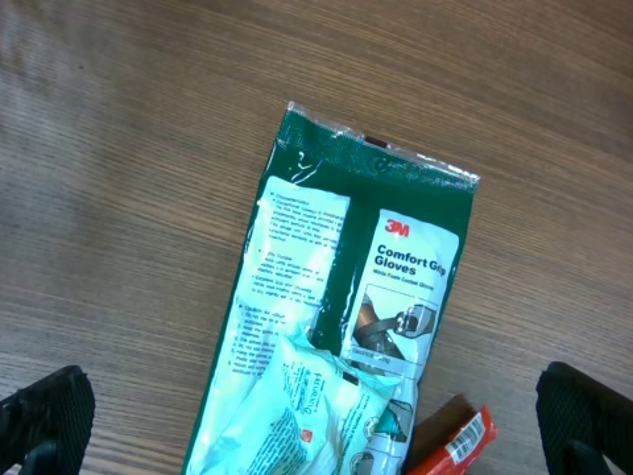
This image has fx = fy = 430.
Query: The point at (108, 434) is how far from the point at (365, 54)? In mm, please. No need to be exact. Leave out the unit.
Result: 281
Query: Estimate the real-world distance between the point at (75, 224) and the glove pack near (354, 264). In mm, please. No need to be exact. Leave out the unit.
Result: 162
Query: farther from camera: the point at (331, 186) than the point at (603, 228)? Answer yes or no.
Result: No.
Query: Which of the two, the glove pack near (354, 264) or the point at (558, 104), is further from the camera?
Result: point at (558, 104)
